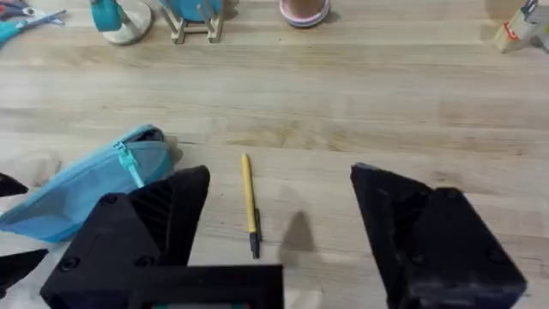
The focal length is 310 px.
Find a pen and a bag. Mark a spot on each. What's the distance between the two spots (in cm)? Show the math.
Pen: pixel (250, 204), depth ≈ 42.6 cm
Bag: pixel (94, 185), depth ≈ 41.0 cm
Gap across the image ≈ 20.3 cm
Depth gap = 42.6 - 41.0 = 1.6 cm
Total distance = √(gap across the image² + depth gap²) = √(20.3² + 1.6²) = 20.4 cm
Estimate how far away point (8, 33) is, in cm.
63.2
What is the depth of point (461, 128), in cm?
42.4
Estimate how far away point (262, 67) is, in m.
0.51
